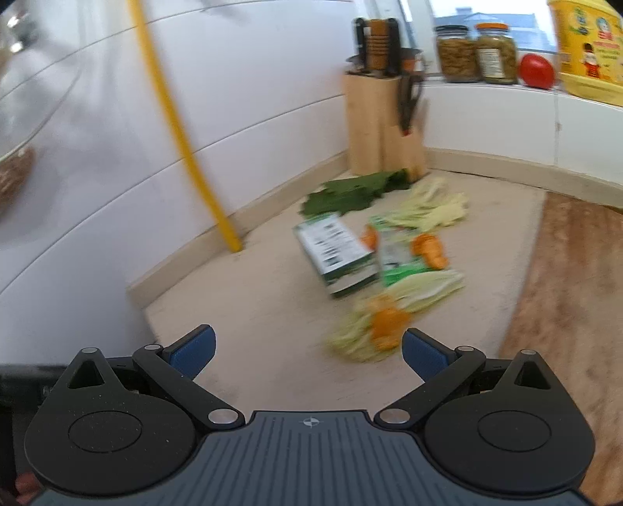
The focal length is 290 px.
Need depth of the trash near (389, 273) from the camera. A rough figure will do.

0.31 metres

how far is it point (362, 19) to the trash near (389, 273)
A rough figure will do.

0.42 metres

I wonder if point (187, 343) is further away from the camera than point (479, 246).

no

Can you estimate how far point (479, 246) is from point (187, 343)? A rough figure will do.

0.33 metres

